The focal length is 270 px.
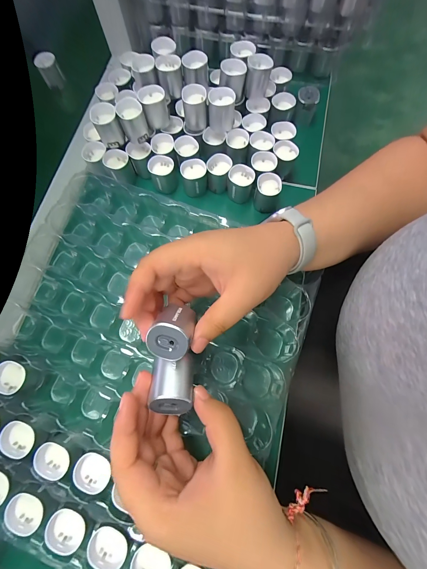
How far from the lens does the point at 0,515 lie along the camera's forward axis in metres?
0.215

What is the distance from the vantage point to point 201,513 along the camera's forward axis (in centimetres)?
15.4

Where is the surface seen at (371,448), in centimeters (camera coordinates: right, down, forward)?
(10.4, 10.8, 17.6)

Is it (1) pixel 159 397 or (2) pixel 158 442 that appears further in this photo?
(2) pixel 158 442

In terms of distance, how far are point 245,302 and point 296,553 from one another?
0.530ft

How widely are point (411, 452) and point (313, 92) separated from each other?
397 millimetres

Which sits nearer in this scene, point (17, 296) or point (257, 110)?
point (17, 296)

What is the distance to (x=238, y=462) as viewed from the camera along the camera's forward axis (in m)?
0.173

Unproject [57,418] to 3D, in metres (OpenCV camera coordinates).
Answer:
(-0.136, 0.117, 0.234)

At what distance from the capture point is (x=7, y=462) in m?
0.225

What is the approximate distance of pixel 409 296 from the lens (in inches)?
6.68

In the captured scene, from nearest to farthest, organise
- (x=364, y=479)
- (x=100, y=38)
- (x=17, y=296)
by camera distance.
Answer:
(x=364, y=479)
(x=17, y=296)
(x=100, y=38)

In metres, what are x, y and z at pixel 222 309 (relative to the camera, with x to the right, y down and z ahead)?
(0.007, 0.018, 0.197)

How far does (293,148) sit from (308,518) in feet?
1.184

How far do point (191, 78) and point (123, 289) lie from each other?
10.54 inches

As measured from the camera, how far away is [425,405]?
152 millimetres

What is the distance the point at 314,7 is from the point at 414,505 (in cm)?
50.7

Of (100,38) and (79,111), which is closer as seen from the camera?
(100,38)

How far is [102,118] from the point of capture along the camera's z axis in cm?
30.5

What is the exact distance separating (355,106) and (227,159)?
1.447 m

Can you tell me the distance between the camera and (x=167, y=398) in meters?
0.173

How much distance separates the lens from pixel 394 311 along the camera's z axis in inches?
6.90

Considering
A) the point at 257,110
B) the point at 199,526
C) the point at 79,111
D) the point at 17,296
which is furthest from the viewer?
the point at 79,111
